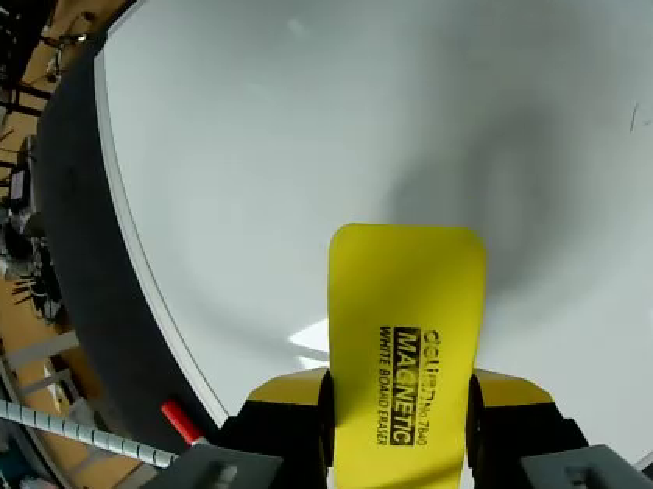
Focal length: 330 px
Based on this photo, what's the distance between pixel <594, 206> and the yellow eraser near <405, 365>? Give it in inches. Answer in JSON. -> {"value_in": 5.6}
Am I right that the yellow eraser near <405, 365> is closer to the camera than pixel <203, 125>, or not? Answer in JSON. -> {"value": true}
Estimate, in the real 3D scene, the distance from pixel <420, 92> to pixel <395, 136>. Give it in inches. Answer in JSON. -> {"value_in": 1.1}
